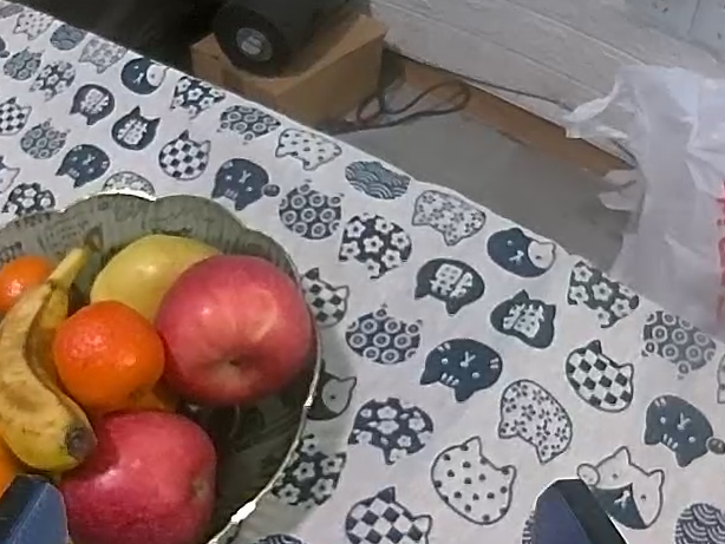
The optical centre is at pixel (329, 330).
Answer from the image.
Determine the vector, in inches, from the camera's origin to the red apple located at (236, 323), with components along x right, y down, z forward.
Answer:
(-1.1, 0.3, 12.3)
